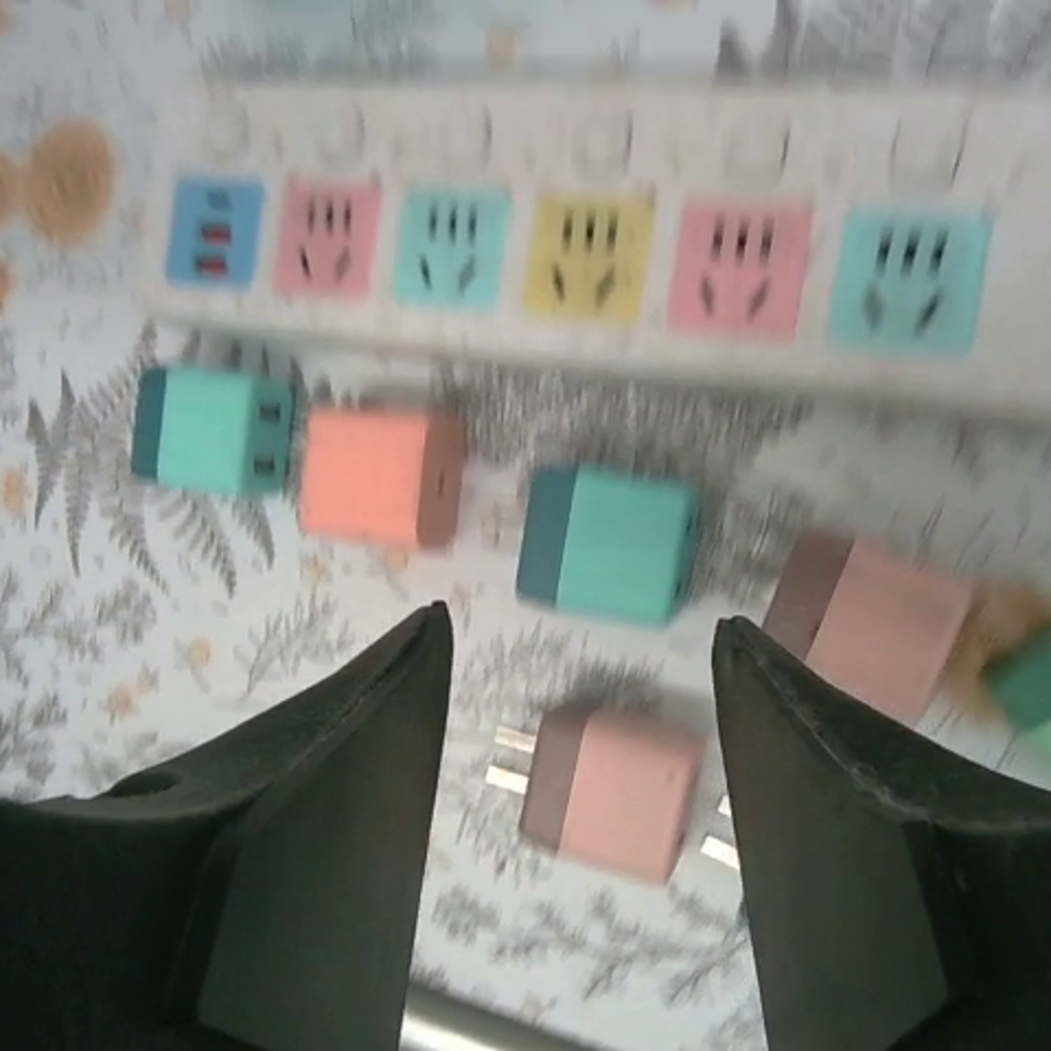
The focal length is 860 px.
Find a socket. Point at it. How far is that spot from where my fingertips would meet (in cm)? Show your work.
Where the fingertips would meet: at (581, 633), depth ≈ 14.9 cm
Socket: at (909, 272), depth ≈ 21.1 cm
Ahead = object depth - fingertip depth = 21.1 - 14.9 = 6.2 cm
Right of the fingertips ≈ 8.0 cm
Down from the fingertips ≈ -8.0 cm
Straight-line distance = √(ahead² + right² + down²) = √(6.2² + 8.0² + (-8.0)²) = 12.9 cm
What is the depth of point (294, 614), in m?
0.300
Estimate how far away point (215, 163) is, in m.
0.272
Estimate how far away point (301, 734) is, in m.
0.091
